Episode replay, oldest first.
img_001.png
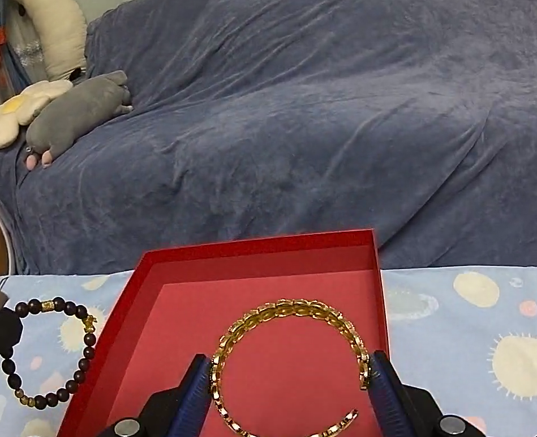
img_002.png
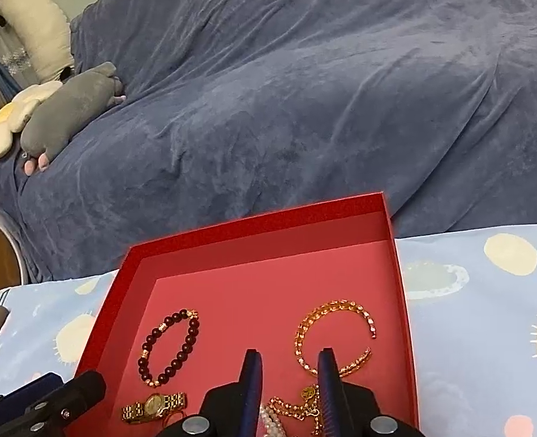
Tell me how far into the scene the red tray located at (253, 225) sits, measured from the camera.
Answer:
28.8 centimetres
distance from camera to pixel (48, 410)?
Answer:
11.7 centimetres
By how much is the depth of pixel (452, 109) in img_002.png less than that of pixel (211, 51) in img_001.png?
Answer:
51.3 centimetres
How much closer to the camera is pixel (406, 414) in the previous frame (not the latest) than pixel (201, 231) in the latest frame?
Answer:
22.6 centimetres
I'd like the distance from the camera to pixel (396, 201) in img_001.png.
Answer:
69.4 centimetres
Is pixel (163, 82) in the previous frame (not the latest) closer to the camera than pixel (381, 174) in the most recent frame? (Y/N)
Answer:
N
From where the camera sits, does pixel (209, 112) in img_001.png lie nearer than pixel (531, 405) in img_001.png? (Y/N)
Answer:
N
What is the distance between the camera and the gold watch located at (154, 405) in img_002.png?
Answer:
22.6 centimetres
